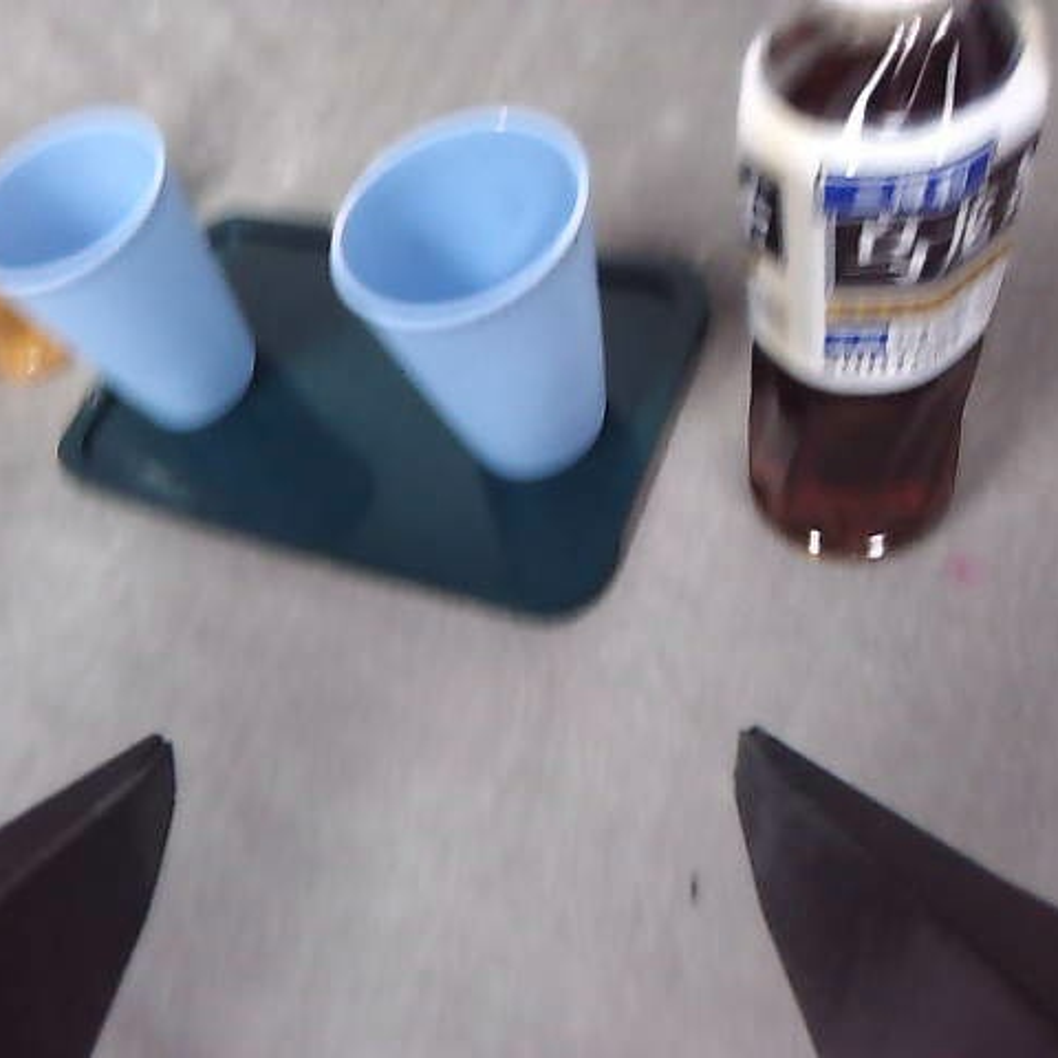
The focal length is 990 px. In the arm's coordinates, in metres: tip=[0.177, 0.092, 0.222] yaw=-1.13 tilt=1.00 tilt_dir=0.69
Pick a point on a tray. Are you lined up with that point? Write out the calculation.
Tray: pixel (331, 463)
Spot straight below the gripper: (699, 1008)
Error right in the image ≈ -0.122 m
Error up in the image ≈ 0.207 m
Image right, in the arm's axes = (cos(yaw), sin(yaw)) = (cos(-1.13), sin(-1.13)) = (0.427, -0.904)
Image up, in the arm's axes = (-sin(yaw), cos(yaw)) = (0.904, 0.427)
Move = error right × image right + error up × image up = -0.122 × (0.427, -0.904) + 0.207 × (0.904, 0.427) = (0.135, 0.199) m
Target = tip + move = (0.177, 0.092) + (0.135, 0.199) = (0.312, 0.291) m
Distance to move = √(0.135² + 0.199²) = 0.240 m
Lined up (within 0.02 m)? 0.240 ≥ 0.02, so no
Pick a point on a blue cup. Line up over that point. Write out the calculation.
Blue cup: pixel (80, 225)
Spot straight below the gripper: (699, 1008)
Error right in the image ≈ -0.203 m
Error up in the image ≈ 0.288 m
Image right, in the arm's axes = (cos(yaw), sin(yaw)) = (cos(-1.13), sin(-1.13)) = (0.427, -0.904)
Image up, in the arm's axes = (-sin(yaw), cos(yaw)) = (0.904, 0.427)
Move = error right × image right + error up × image up = -0.203 × (0.427, -0.904) + 0.288 × (0.904, 0.427) = (0.174, 0.306) m
Target = tip + move = (0.177, 0.092) + (0.174, 0.306) = (0.351, 0.398) m
Distance to move = √(0.174² + 0.306²) = 0.352 m
Lined up before moving (within 0.02 m)? 0.352 ≥ 0.02, so no
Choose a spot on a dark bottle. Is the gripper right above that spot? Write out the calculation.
Dark bottle: pixel (889, 111)
Spot straight below the gripper: (699, 1008)
Error right in the image ≈ 0.078 m
Error up in the image ≈ 0.131 m
Image right, in the arm's axes = (cos(yaw), sin(yaw)) = (cos(-1.13), sin(-1.13)) = (0.427, -0.904)
Image up, in the arm's axes = (-sin(yaw), cos(yaw)) = (0.904, 0.427)
Move = error right × image right + error up × image up = 0.078 × (0.427, -0.904) + 0.131 × (0.904, 0.427) = (0.152, -0.015) m
Target = tip + move = (0.177, 0.092) + (0.152, -0.015) = (0.329, 0.077) m
Distance to move = √(0.152² + (-0.015)²) = 0.153 m
Lined up (within 0.02 m)? 0.153 ≥ 0.02, so no
